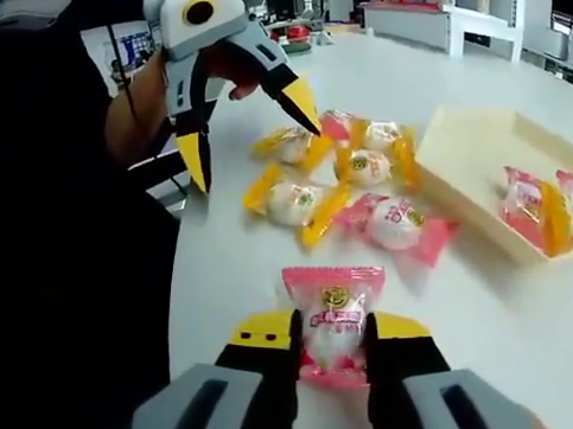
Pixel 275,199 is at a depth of 0.170 meters.
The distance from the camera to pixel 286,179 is 0.182 meters.
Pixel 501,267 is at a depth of 0.112 meters.
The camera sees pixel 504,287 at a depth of 0.103 meters.
